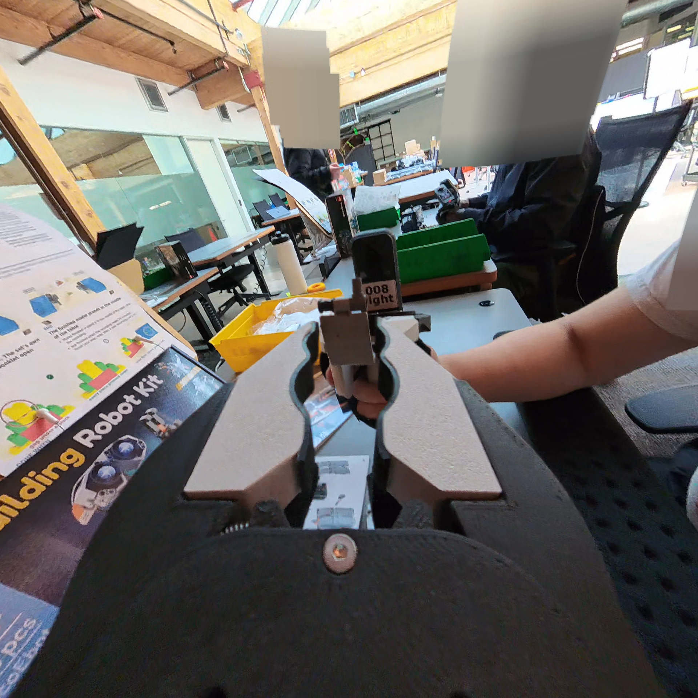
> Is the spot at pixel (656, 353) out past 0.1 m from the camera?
Yes
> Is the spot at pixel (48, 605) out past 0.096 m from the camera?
Yes
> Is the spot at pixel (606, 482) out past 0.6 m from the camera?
No
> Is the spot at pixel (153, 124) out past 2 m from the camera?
Yes
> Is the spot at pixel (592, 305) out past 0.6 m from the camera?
No
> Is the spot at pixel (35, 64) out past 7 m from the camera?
No
